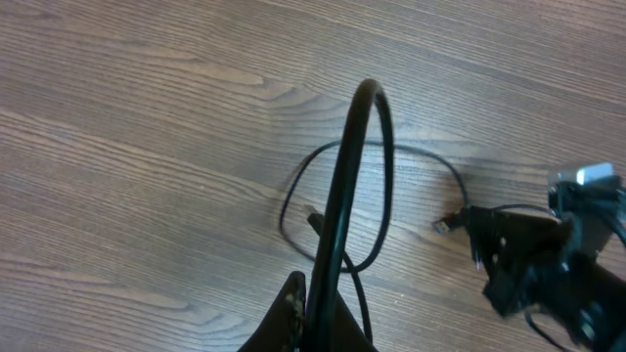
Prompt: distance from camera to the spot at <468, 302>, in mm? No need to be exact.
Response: 386

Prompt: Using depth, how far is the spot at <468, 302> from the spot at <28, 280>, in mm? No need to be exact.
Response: 524

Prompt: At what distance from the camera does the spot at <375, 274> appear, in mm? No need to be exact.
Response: 382

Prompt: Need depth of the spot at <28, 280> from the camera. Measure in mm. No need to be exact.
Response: 369

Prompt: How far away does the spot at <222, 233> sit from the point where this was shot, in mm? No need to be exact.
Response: 376

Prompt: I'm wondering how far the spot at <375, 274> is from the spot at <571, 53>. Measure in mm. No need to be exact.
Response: 364

